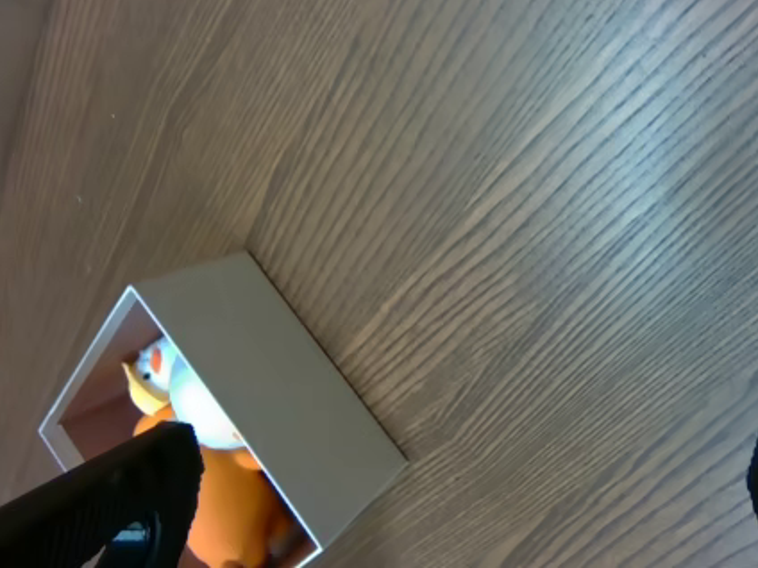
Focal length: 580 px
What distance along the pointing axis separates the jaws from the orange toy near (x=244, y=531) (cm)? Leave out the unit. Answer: 21.5
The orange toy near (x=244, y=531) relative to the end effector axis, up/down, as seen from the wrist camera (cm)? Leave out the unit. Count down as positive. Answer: 28.5
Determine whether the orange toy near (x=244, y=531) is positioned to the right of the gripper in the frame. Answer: no
